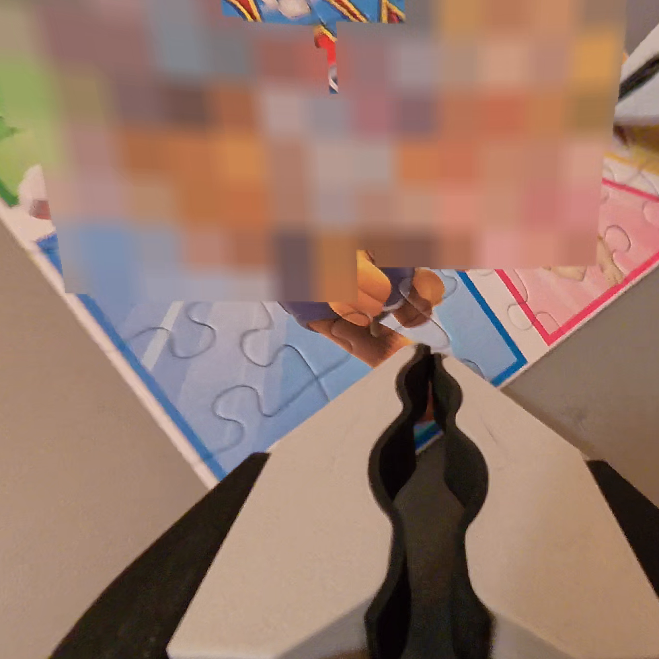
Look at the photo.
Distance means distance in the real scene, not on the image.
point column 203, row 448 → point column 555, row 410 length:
4.1 inches.
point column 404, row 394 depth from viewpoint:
4.4 inches.
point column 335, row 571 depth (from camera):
2.8 inches.
